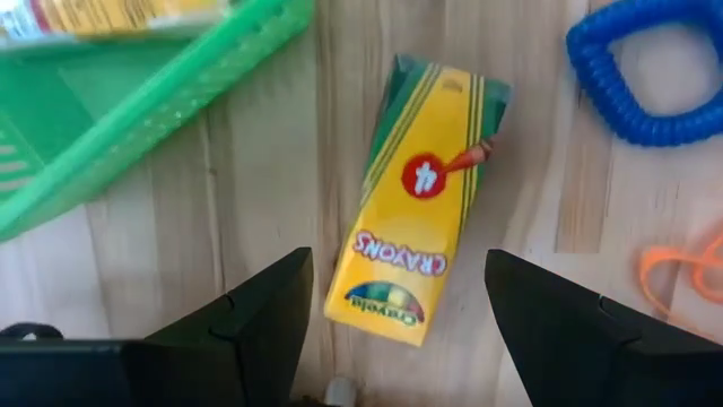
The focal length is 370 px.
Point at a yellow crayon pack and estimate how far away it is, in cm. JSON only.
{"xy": [443, 106], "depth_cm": 11.4}
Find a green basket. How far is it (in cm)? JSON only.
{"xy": [96, 100], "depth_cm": 13.9}
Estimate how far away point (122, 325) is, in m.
0.164
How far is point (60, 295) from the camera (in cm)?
16.4
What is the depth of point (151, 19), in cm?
11.2
